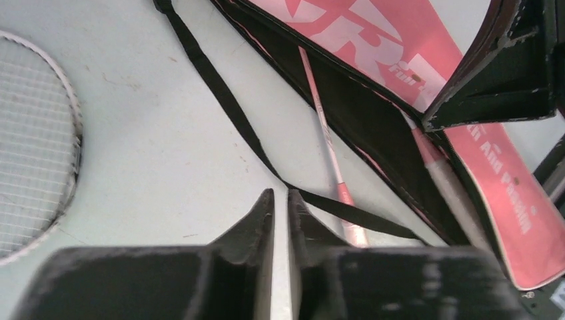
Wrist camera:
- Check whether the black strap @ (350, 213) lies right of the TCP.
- Yes.
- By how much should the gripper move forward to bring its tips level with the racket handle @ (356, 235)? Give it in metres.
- Around 0.070 m to go.
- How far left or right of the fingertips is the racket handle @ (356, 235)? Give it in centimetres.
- Looks like 9.0 cm to the right.
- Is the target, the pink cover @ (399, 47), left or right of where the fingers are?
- That's right.
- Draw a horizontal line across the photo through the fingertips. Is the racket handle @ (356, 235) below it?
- Yes.
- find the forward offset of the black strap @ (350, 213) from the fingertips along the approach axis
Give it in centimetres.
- About 8.8 cm along the axis.
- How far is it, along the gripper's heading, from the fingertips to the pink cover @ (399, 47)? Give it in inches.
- The pink cover @ (399, 47): 9.2 in.
